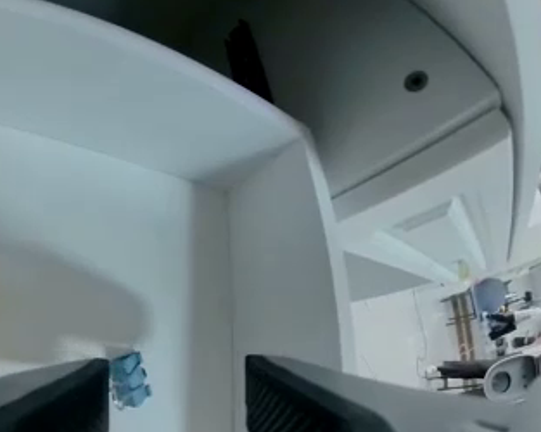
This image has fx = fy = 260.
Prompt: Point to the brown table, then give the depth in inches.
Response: This photo doesn't show any brown table.

Prompt: In this picture, how far from the camera is the open drawer near [272, 263]? No need to be exact.
Response: 6 in

